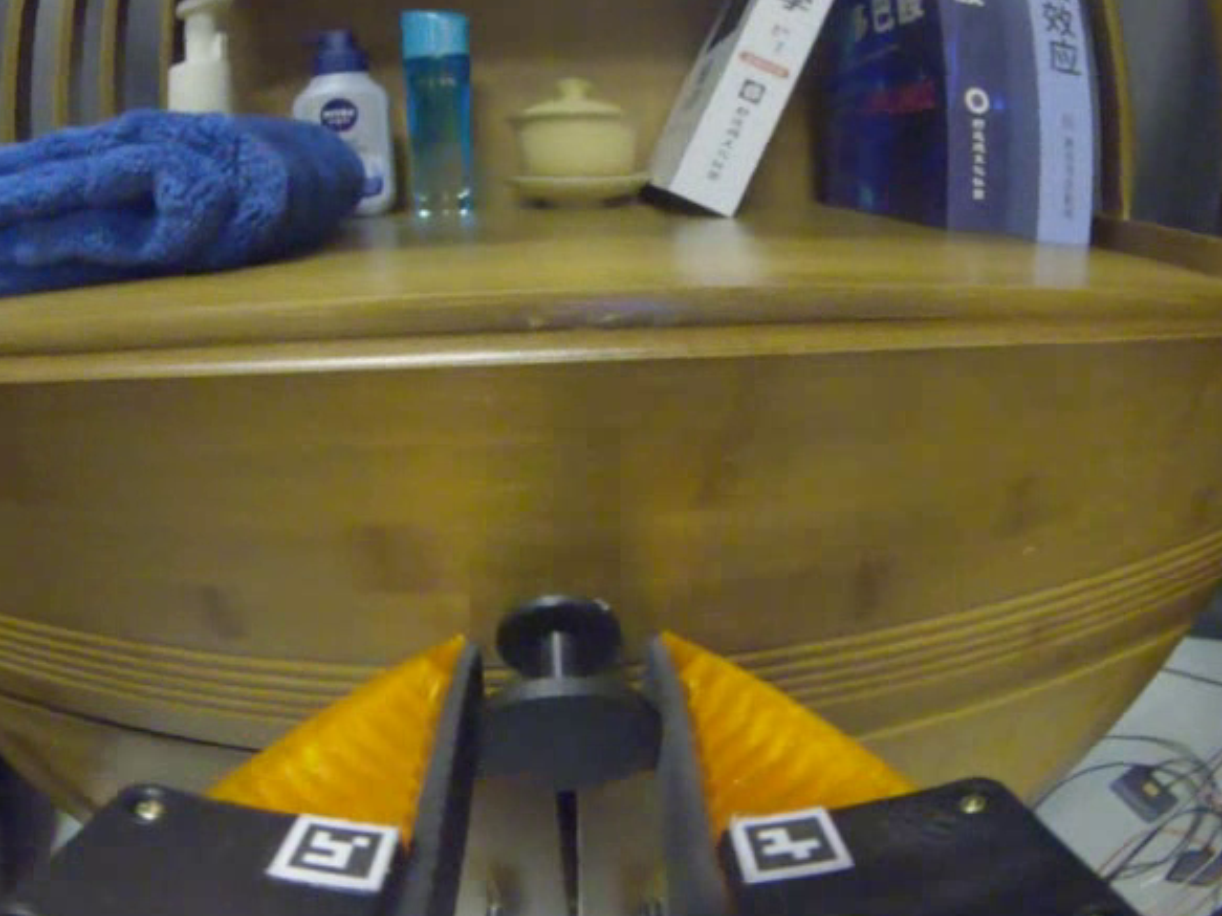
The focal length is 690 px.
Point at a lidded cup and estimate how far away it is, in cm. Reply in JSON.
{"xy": [575, 135], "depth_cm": 36.3}
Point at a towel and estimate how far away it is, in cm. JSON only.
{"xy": [114, 200], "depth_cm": 17.1}
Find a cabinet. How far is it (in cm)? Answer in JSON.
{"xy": [554, 487], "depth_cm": 13.3}
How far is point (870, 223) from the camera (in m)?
0.297
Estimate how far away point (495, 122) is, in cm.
45.6
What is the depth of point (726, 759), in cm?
9.3
